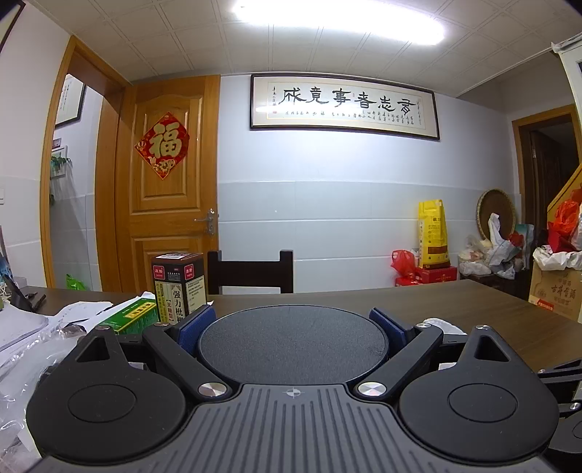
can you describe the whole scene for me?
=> it's an indoor room with white walls, a wooden door and a framed piece of calligraphy hanging up high. a brown table stretches across the view with boxes, papers and plastic bags around it. the black and grey gripper fills the bottom of the photo.
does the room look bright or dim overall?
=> bright
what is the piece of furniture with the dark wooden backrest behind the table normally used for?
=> sitting on
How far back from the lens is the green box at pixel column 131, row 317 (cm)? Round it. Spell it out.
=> thirty-nine centimetres
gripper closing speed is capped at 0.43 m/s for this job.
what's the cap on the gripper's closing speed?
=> the closing speed is capped at 0.43 m/s.
